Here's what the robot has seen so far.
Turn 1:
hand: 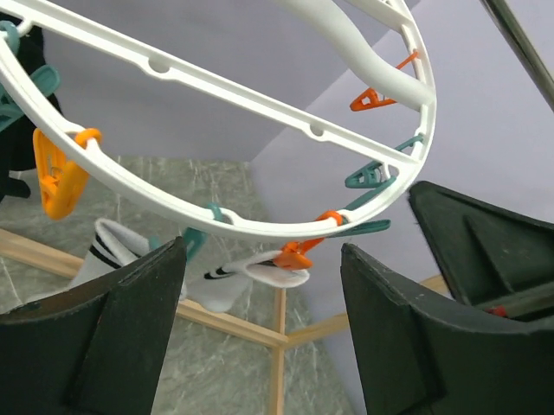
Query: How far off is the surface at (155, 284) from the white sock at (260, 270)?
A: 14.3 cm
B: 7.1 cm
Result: A
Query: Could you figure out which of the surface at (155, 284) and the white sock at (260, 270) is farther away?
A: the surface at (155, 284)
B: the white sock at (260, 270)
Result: B
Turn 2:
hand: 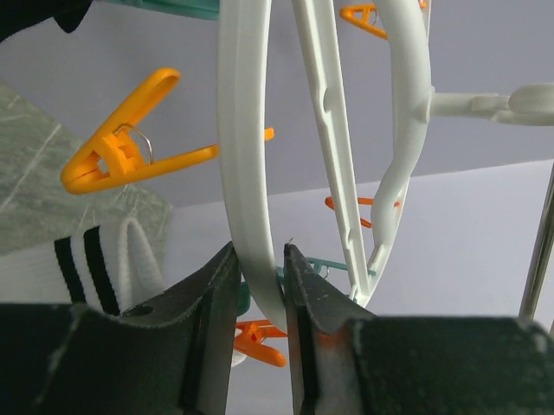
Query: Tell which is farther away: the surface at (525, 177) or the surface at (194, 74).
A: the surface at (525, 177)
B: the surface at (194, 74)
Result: A
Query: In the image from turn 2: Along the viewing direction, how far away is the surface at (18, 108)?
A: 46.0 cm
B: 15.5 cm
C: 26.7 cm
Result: A
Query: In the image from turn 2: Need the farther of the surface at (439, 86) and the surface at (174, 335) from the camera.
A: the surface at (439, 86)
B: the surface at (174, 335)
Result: A
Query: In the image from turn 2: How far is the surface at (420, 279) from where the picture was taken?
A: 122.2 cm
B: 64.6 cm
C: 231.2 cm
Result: B
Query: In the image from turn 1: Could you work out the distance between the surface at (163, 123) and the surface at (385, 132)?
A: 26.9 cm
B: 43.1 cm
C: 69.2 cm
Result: B
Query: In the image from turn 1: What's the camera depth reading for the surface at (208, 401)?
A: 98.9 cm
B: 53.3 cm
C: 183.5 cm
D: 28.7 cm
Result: B
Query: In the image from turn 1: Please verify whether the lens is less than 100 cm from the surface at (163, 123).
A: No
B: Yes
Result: B
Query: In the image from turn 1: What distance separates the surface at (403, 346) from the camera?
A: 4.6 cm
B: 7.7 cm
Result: B
